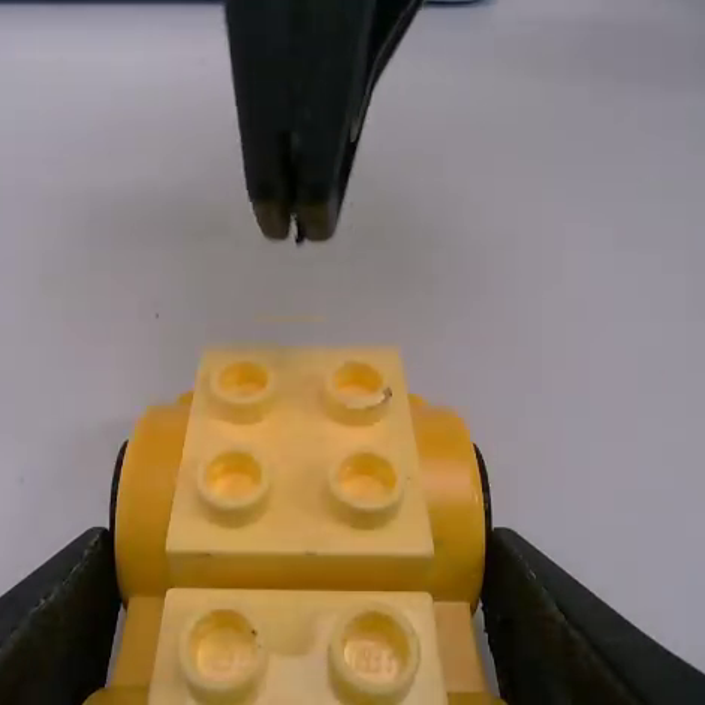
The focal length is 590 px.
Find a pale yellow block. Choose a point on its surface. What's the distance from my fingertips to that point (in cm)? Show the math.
Where the fingertips would meet: pixel (294, 563), depth ≈ 9.5 cm
Pale yellow block: pixel (234, 645), depth ≈ 6.4 cm
Ahead = object depth - fingertip depth = 6.4 - 9.5 = -3.1 cm
Right of the fingertips ≈ -0.7 cm
Down from the fingertips ≈ -0.2 cm
Straight-line distance = sqrt(ahead^2 + right^2 + down^2) = sqrt((-3.1)^2 + (-0.7)^2 + (-0.2)^2) = 3.2 cm
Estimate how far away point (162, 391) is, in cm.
14.2
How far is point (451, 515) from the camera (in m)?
0.09
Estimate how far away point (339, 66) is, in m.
0.06
